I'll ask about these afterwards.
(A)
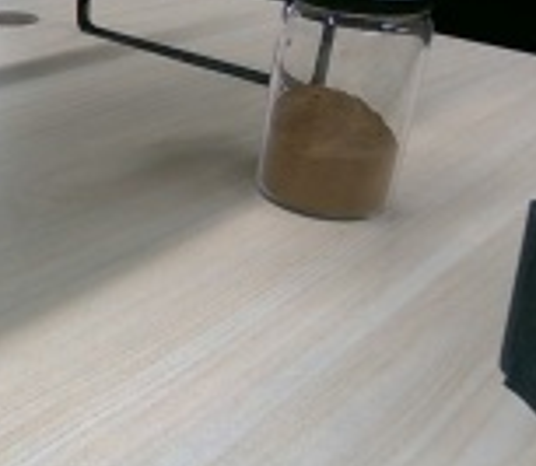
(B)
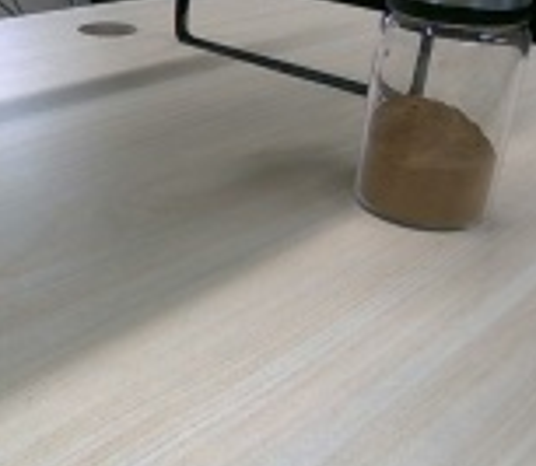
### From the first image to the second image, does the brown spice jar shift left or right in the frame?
right

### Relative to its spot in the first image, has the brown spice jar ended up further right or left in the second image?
right

